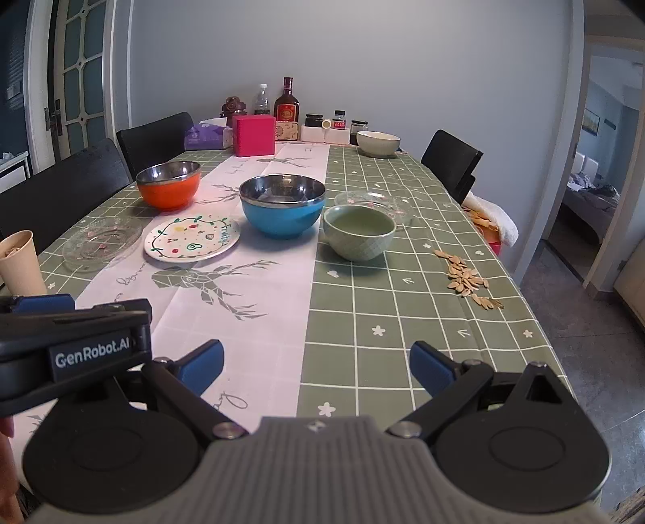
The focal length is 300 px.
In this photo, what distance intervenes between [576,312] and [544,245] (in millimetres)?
1061

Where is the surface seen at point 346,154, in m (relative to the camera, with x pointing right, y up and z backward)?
(0.091, 0.380, -0.926)

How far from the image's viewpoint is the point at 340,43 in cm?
91.5

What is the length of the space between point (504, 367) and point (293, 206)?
315 mm

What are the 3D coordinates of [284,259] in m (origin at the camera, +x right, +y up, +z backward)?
(-0.043, 0.016, -0.393)

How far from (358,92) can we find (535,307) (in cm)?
158.5

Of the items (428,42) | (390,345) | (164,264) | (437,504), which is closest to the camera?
(437,504)

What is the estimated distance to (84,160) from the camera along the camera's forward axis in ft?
1.673

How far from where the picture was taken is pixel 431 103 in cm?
102.5

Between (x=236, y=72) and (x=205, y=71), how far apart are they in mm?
138

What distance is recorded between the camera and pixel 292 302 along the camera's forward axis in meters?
0.327

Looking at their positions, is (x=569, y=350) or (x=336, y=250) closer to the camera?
(x=336, y=250)

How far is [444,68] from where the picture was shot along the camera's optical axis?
3.060 ft

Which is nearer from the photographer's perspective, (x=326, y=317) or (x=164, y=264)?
(x=326, y=317)

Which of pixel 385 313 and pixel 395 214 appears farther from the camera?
pixel 395 214

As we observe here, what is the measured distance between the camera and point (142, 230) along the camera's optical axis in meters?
0.437

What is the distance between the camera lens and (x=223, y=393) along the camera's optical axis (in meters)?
0.226

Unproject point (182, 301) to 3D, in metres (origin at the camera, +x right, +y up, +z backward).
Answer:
(-0.149, -0.033, -0.309)

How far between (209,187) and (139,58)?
1002mm

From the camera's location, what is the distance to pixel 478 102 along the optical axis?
3.258ft

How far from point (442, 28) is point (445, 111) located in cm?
37.7

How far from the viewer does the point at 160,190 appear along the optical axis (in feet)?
1.472

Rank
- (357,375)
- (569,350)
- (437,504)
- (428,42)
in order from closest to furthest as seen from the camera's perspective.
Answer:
(437,504) < (357,375) < (428,42) < (569,350)
